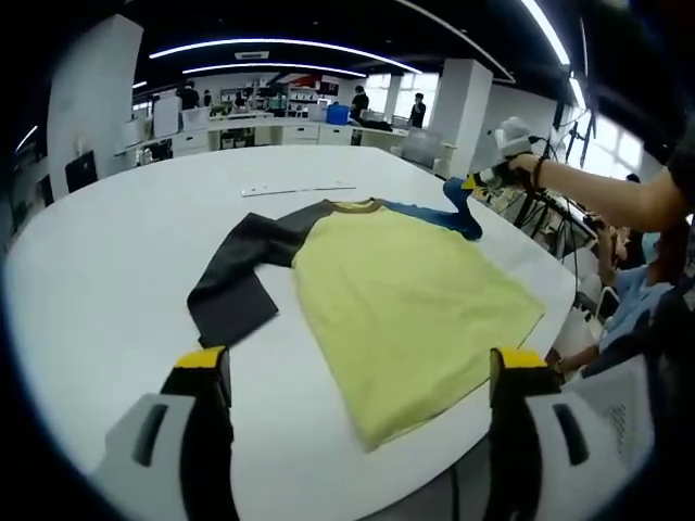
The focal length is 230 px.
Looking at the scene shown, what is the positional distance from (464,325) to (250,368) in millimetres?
252

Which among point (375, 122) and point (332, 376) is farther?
point (375, 122)

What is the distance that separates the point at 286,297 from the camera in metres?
0.260

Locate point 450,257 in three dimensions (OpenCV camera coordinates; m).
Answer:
(0.162, 0.005, 0.382)

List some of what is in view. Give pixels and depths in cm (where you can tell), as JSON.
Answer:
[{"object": "yellow raglan shirt", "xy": [407, 309], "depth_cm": 27.2}, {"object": "grey sleeve", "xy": [234, 282], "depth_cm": 25.4}, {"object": "white desk", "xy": [119, 271]}]

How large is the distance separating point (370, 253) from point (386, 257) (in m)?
0.024

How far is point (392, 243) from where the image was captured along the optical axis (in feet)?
1.264

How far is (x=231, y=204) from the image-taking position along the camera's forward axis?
0.424m

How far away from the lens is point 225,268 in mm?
259

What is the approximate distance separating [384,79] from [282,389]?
7472 mm

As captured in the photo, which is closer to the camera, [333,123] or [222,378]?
[222,378]

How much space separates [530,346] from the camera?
0.239 m

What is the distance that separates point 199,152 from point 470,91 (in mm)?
4406

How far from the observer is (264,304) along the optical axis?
0.241m

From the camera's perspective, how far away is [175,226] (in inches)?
13.09

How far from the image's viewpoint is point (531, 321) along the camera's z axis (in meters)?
0.279

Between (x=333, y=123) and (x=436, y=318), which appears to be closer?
(x=436, y=318)

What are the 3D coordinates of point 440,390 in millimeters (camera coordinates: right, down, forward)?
(81, 133, 186)
